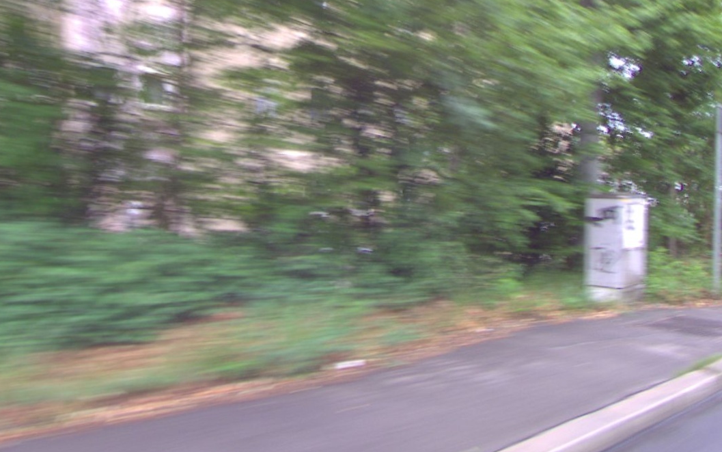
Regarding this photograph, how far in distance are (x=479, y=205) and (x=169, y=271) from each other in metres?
4.57

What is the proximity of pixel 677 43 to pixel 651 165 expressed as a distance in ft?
8.18

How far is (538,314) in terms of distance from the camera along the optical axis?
27.3 feet

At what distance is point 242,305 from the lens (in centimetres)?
656

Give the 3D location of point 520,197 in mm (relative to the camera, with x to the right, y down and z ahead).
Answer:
(2484, -432, 11197)

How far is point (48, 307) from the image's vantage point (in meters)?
5.02

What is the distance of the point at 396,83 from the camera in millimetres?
7697

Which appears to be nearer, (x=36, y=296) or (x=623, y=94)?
(x=36, y=296)

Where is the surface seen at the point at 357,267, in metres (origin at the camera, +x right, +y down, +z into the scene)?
(-0.06, 0.44, 7.57)

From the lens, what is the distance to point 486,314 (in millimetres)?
7687

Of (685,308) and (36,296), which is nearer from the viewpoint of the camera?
(36,296)

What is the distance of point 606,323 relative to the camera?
8.10m

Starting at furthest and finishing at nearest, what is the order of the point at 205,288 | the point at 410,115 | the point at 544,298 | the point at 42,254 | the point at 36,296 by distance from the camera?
the point at 544,298
the point at 410,115
the point at 205,288
the point at 42,254
the point at 36,296

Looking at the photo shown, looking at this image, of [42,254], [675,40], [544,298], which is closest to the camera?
[42,254]

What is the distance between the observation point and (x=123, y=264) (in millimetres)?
5672

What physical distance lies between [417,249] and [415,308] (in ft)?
4.16

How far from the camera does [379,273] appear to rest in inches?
316

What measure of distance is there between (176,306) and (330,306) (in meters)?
1.55

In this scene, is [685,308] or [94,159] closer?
[94,159]

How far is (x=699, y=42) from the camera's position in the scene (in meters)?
10.9

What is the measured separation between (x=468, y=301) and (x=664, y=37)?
520cm

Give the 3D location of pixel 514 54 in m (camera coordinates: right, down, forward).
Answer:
(1.84, -2.02, 8.53)

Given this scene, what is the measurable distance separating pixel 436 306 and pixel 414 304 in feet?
1.00
